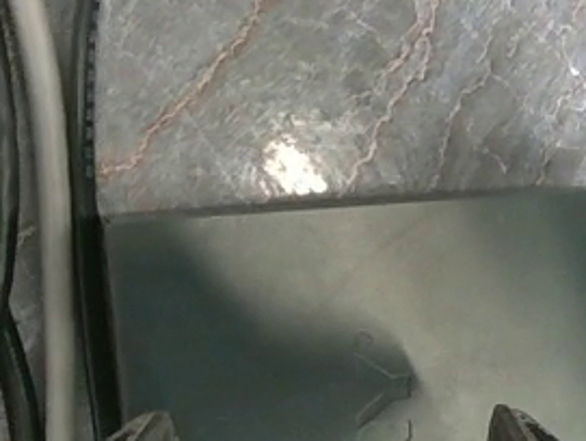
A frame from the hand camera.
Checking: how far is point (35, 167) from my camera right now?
about 16.6 cm
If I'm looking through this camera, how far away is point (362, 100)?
about 18.3 cm
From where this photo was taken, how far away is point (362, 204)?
about 16.0 cm
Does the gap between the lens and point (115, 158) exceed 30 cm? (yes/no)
no
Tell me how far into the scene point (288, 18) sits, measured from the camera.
about 17.8 cm
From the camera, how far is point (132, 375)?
about 14.9 cm
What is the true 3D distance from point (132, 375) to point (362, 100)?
about 7.5 cm
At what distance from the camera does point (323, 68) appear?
about 18.0 cm
